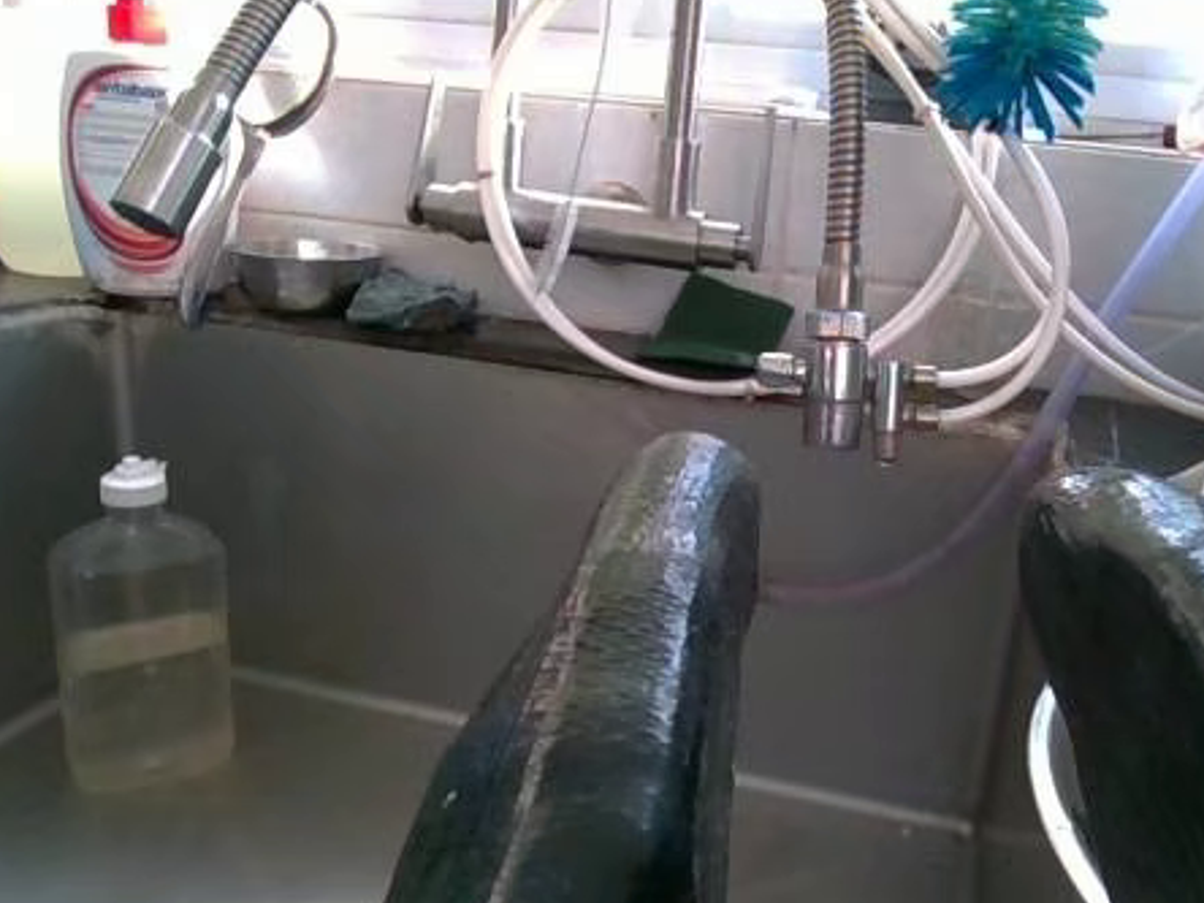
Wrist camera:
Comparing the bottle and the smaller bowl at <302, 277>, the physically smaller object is the smaller bowl.
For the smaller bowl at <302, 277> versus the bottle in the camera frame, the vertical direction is up.
